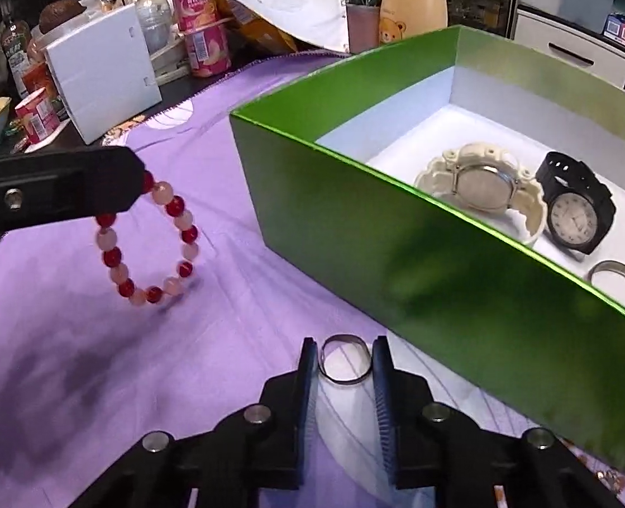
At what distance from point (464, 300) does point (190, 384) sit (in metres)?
0.108

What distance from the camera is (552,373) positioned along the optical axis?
7.9 cm

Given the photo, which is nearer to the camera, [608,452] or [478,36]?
[608,452]

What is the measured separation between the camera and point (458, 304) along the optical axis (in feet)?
0.305

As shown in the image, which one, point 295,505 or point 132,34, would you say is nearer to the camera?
point 295,505

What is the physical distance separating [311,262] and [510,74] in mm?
204

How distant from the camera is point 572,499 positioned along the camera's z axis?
1.58 inches

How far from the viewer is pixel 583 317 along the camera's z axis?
0.060 meters

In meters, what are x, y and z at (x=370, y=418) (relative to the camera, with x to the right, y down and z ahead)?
(0.020, 0.060, 0.113)

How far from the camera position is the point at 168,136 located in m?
0.258

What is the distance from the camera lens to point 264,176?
0.125 m

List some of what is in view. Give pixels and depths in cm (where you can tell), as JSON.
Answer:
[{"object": "black watch", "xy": [573, 210], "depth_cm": 13.6}, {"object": "green box", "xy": [492, 311], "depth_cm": 8.4}, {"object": "thin silver ring", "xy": [346, 360]}, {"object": "silver bangle", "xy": [624, 278]}, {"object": "cream watch", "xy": [481, 188], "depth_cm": 15.5}]

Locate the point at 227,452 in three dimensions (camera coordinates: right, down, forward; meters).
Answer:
(-0.018, 0.040, 0.060)

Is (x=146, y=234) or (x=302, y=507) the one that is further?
(x=146, y=234)

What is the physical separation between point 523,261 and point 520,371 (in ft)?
0.154

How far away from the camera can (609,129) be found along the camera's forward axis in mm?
161

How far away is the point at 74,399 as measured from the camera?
0.407 feet

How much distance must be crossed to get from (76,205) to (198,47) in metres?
0.341
